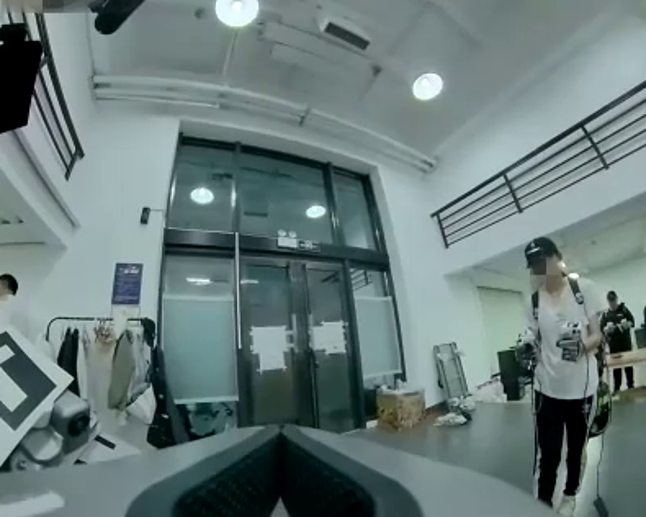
Straight-line distance, the point at <223, 310> to the point at <215, 144>? Give it in metres. Number only.
2.8

I need the actual distance from the point at <326, 98> to the point at <138, 383>, not the on-screen one. Give it in metres. Number only.
5.7

What is the depth value of the point at <326, 98>? Give it in metres. Number only.
4.8

Which sits in front relative to the camera, the point at <462, 390> or the point at <138, 383>?
point at <138, 383>

Based on this photo, what's the distance between the point at <148, 260> and the point at <462, 390>? Give it in metres. Number only.
5.1

